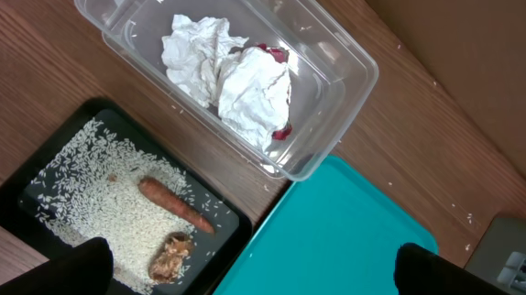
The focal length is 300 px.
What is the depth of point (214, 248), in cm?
42.7
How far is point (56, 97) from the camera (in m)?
0.375
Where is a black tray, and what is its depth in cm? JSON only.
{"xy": [14, 202], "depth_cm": 36.3}
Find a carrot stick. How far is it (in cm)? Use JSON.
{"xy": [155, 191], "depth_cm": 38.4}
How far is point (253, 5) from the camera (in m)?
0.432
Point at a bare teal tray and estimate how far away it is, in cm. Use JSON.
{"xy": [313, 267], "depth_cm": 46.8}
